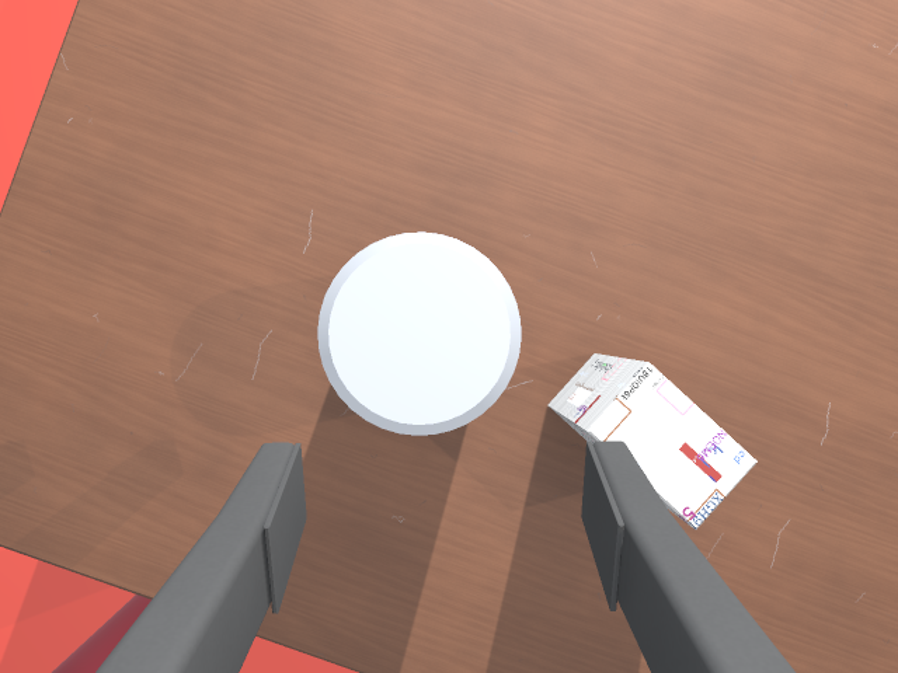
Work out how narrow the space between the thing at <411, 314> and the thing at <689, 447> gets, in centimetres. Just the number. 3.7
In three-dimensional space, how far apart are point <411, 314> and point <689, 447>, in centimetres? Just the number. 11.6
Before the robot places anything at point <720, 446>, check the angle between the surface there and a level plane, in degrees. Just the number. 0
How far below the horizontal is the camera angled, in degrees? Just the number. 88
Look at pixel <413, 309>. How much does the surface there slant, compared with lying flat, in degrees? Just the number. 0
